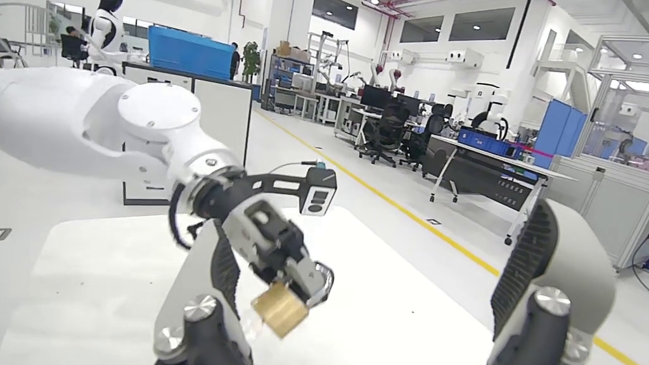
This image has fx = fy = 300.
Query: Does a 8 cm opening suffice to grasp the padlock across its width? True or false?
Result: true
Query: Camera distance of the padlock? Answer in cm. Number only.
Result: 27.3
